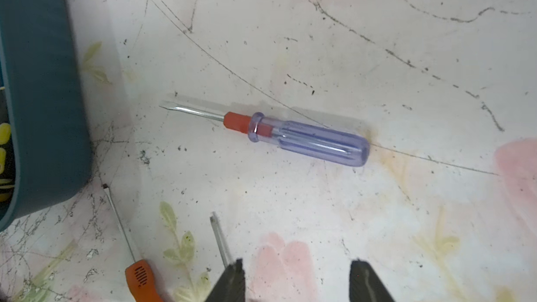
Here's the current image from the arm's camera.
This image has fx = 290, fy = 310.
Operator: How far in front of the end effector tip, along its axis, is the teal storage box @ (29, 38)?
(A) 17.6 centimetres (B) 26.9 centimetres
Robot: (A) 17.6 centimetres
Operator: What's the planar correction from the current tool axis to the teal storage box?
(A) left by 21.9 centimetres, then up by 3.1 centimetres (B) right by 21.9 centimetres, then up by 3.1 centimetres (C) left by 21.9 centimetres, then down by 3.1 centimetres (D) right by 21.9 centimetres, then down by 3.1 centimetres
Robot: (A) left by 21.9 centimetres, then up by 3.1 centimetres
